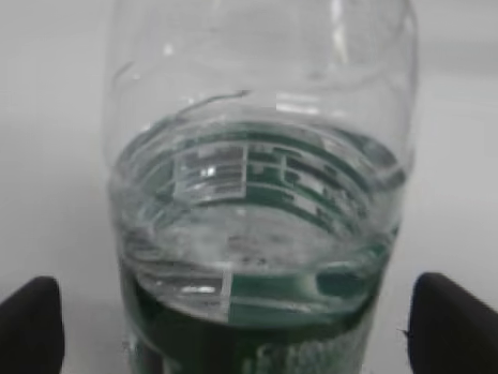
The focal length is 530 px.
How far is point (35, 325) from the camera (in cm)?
10.3
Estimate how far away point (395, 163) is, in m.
0.271
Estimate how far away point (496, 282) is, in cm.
20.8
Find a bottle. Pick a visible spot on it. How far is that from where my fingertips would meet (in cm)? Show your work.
Where the fingertips would meet: at (236, 313), depth ≈ 12.0 cm
Bottle: at (259, 106), depth ≈ 31.6 cm
Forward = object depth - fingertip depth = 31.6 - 12.0 = 19.6 cm
Right of the fingertips ≈ 1.8 cm
Down from the fingertips ≈ -6.6 cm
Distance = √(forward² + right² + down²) = √(19.6² + 1.8² + (-6.6)²) = 20.8 cm
